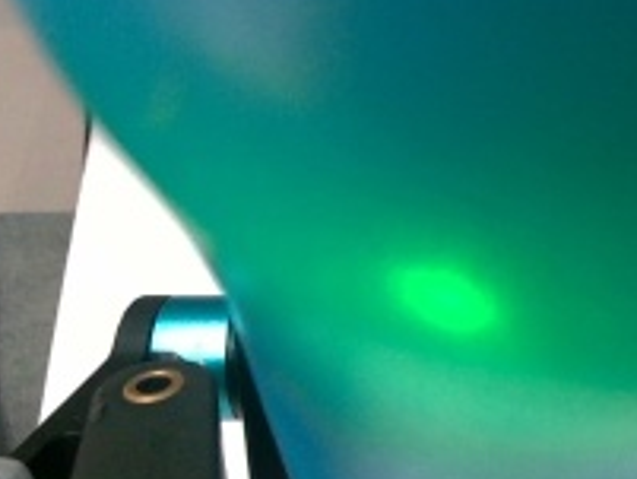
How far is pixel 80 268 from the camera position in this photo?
0.272 meters

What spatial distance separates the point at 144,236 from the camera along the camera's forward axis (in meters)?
0.279

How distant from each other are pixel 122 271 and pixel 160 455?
8.28 inches

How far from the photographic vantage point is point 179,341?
0.299 ft

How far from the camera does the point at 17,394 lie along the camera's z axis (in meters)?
0.361

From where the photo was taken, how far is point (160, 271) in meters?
0.269

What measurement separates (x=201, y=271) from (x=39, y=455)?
18.9 cm

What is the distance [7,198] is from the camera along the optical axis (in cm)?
120.8

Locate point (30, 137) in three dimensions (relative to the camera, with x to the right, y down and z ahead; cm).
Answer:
(-50.0, -18.0, 129.2)

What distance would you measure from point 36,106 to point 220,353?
54.03 inches

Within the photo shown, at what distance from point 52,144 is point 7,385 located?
0.994m

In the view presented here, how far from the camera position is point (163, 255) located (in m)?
0.273

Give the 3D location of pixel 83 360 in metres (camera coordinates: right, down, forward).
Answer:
(-0.078, 0.040, 0.248)

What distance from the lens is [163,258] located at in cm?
27.3
